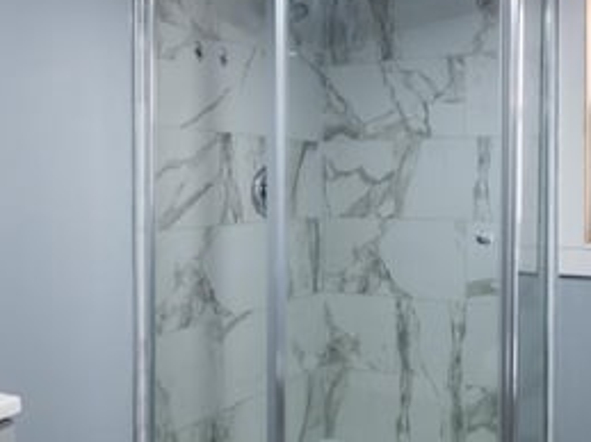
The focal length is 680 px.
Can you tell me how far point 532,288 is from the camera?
2.19m

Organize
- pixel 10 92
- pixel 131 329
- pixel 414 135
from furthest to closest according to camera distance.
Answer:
pixel 414 135
pixel 131 329
pixel 10 92

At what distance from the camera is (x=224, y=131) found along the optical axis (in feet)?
7.26

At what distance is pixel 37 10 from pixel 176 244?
763mm

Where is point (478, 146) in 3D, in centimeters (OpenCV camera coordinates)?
(64, -26, 227)

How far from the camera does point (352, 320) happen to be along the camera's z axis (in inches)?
107

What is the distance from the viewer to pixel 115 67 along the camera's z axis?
81.5 inches

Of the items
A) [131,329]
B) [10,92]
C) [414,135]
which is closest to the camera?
[10,92]

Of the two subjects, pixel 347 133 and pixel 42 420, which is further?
pixel 347 133

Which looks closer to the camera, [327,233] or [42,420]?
[42,420]

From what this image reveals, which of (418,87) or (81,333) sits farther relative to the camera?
(418,87)

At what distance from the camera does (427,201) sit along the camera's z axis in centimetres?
252

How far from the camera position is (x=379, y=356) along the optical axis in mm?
2723

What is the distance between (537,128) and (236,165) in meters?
1.02

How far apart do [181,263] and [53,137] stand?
0.55 metres

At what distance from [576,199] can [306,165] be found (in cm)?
95

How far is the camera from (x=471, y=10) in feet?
7.47

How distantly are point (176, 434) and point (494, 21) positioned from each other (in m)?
1.68

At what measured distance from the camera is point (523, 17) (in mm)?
2079

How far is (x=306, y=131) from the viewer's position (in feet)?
7.57

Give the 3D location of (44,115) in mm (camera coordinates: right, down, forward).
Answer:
(-624, -277, 1879)

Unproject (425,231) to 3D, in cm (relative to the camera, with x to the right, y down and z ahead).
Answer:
(51, 4, 255)

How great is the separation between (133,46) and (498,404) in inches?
62.4
